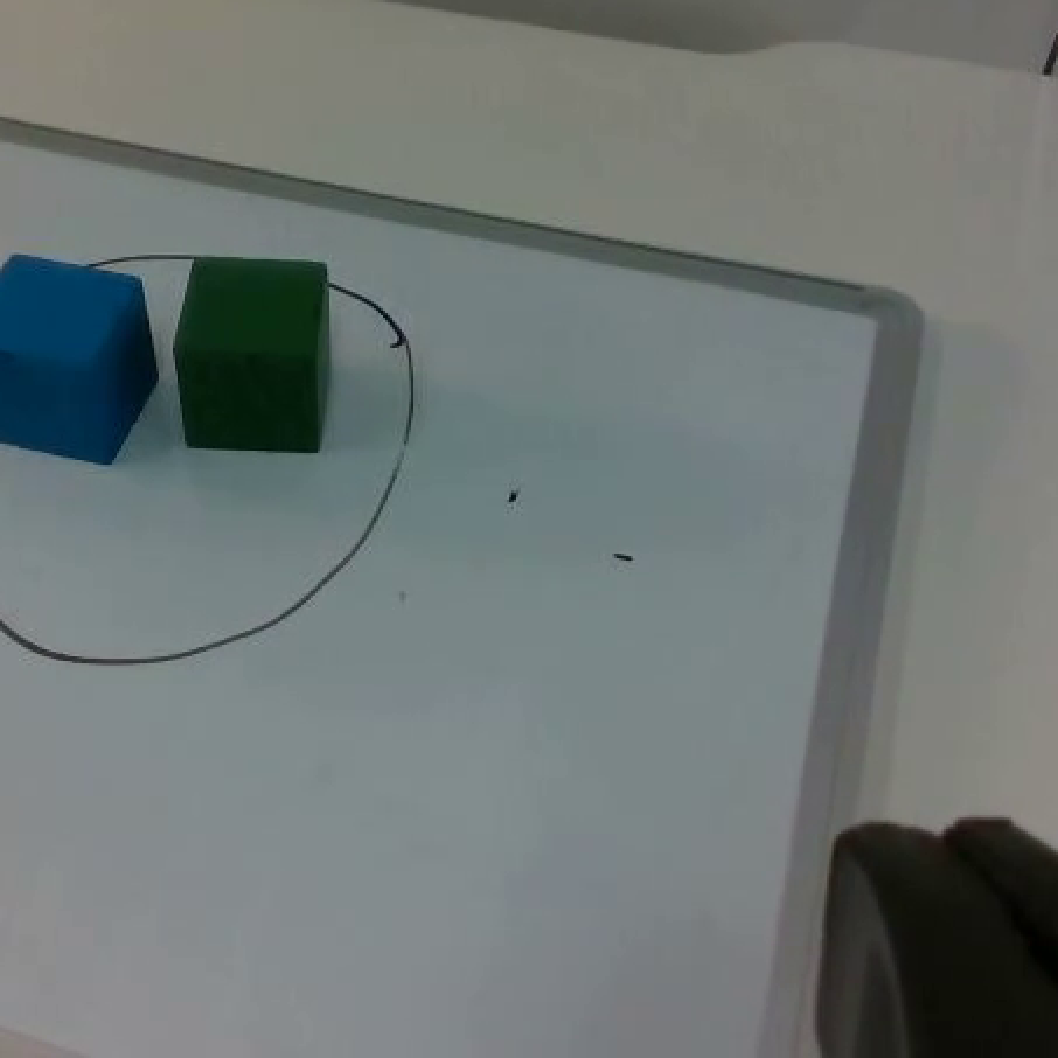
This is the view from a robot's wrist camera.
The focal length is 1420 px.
**Trimming a strip off just one side edge, which side, left or right, would you crop to cut out the blue cube @ x=57, y=363 but keep the green cube @ x=255, y=321?**
left

**Is the green cube @ x=255, y=321 less or more of a hazard to an arm working on the left side of the view than to one on the right?**
more

